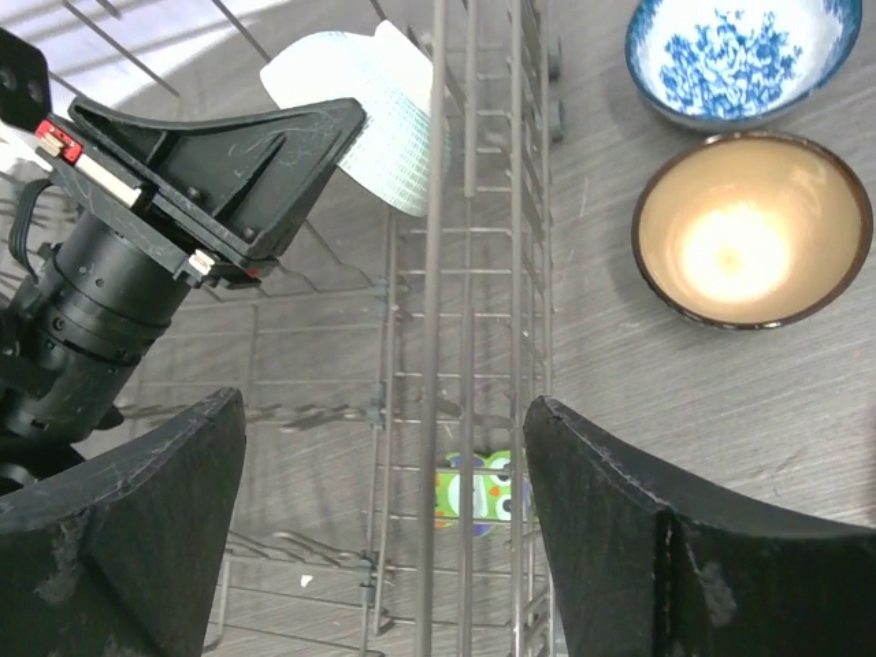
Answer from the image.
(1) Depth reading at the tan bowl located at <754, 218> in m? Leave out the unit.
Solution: 0.347
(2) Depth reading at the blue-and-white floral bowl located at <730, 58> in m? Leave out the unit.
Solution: 0.379
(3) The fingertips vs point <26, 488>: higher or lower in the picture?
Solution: higher
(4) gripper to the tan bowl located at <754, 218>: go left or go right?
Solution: right
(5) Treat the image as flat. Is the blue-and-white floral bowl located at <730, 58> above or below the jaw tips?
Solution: above
